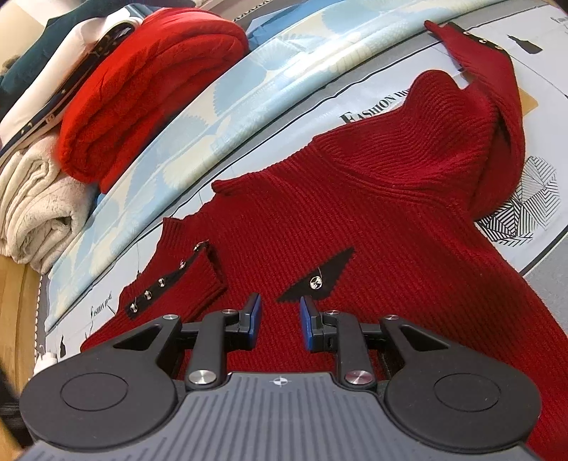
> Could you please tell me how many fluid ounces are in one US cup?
8 fluid ounces
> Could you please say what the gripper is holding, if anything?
Nothing; it appears to be empty.
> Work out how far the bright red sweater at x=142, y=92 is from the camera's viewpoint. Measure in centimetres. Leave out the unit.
47.6
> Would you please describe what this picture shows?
A dark red garment with small button-like fasteners lies spread out on a white patterned surface, with folded fabrics stacked at the upper left and a black and grey gripper in the foreground.
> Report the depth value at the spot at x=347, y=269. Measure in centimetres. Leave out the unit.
23.3
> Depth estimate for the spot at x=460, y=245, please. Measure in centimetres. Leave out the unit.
17.9
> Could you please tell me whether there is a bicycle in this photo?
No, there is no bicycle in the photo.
